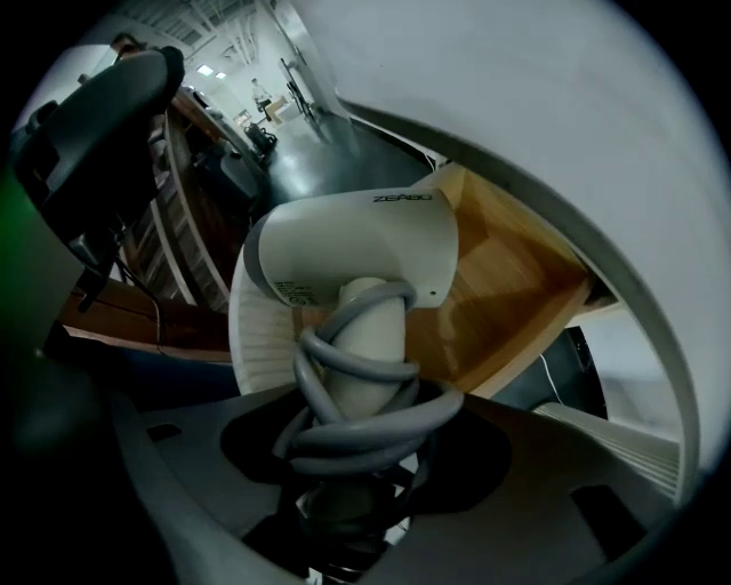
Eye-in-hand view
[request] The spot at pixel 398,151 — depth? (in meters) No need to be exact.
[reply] about 1.32 m
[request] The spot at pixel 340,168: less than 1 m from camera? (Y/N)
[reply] N
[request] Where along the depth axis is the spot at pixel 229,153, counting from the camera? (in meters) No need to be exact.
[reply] about 0.98 m
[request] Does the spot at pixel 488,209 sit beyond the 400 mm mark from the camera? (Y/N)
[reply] N
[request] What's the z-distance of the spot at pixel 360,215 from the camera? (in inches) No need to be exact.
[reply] about 4 in
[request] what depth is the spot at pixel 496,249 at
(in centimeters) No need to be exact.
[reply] about 21 cm
